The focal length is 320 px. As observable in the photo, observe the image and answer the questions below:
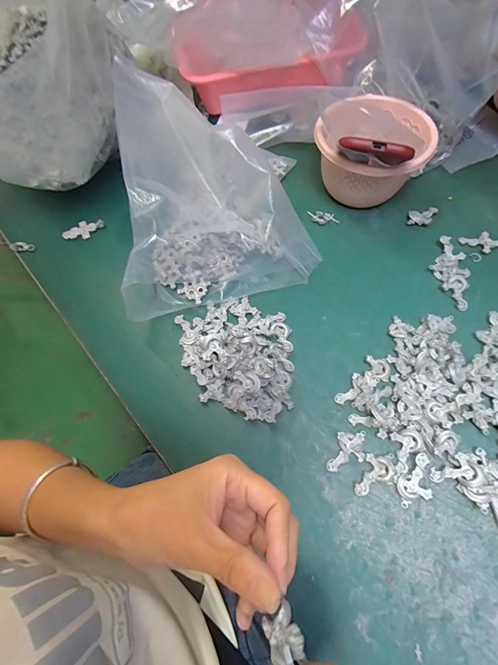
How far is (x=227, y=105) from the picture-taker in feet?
1.63

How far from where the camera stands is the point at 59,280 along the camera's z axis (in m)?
0.45

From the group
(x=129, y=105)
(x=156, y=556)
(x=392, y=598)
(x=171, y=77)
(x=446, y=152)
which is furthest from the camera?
(x=171, y=77)

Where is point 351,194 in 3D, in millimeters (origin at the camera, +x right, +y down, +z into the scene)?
(139, -187, 431)

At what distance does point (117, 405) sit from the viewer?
113.7 centimetres

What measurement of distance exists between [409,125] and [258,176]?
24.9cm

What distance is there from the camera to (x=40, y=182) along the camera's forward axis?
0.44 meters

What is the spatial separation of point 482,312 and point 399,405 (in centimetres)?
17.5

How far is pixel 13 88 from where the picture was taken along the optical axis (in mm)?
419

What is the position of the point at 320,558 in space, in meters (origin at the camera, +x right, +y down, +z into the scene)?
(0.064, 0.202, 0.284)

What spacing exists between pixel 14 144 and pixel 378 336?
55.1cm

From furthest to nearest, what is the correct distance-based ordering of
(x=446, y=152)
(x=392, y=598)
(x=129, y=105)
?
(x=446, y=152) → (x=129, y=105) → (x=392, y=598)

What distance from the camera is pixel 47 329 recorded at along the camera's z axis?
3.996 ft

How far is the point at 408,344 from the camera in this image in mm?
367

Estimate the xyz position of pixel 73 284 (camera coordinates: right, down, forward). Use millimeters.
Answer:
(-244, -66, 442)

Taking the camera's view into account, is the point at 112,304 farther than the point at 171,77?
No

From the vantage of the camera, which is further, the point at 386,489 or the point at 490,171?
the point at 490,171

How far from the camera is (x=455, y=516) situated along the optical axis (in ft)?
0.97

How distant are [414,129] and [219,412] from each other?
1.478 ft

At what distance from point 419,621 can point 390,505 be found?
85 mm

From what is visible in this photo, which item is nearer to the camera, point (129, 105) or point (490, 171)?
point (129, 105)

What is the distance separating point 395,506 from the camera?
301 millimetres

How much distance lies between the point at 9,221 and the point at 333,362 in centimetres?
52.4
